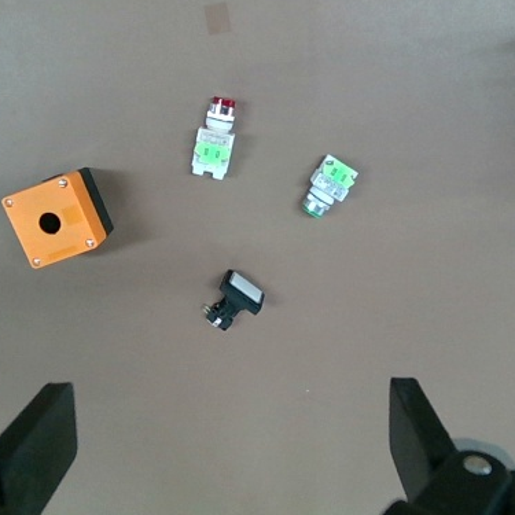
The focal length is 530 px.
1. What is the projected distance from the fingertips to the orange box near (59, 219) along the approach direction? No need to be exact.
About 0.36 m.
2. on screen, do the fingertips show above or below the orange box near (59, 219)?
Below.
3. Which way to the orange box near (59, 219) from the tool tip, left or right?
Left.
